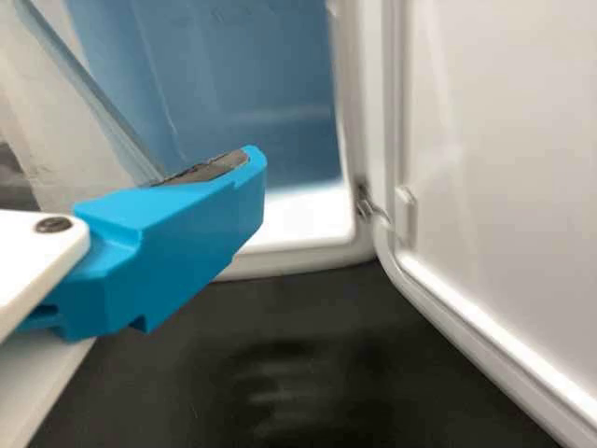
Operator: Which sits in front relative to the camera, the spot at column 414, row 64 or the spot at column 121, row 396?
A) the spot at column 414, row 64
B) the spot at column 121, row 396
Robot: A
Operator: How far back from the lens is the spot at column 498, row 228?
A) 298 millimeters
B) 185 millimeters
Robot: B
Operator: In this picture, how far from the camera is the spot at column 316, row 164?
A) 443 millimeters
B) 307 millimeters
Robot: A
